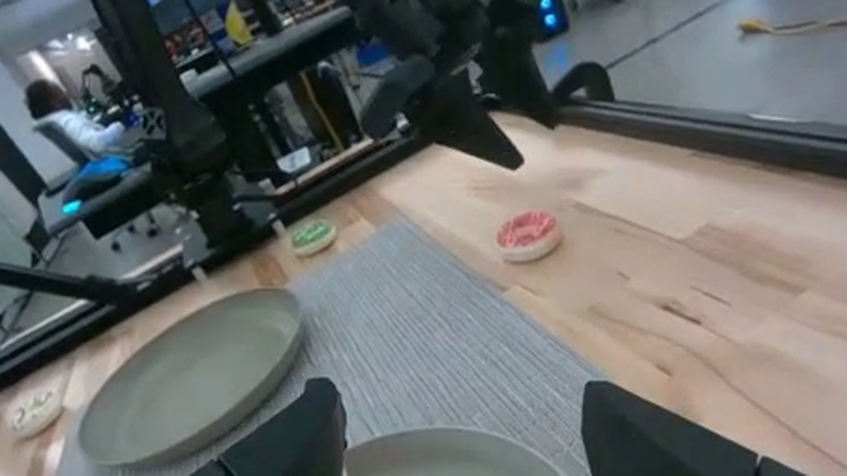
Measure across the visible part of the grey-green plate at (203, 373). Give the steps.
Actual size: about 18.8 cm
Edges: (88, 459), (298, 306)
Apparent size = sqrt((298 - 88)^2 + (459 - 306)^2) = 260 px
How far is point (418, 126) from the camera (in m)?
0.410
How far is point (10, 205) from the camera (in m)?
4.587
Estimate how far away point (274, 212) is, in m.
0.727
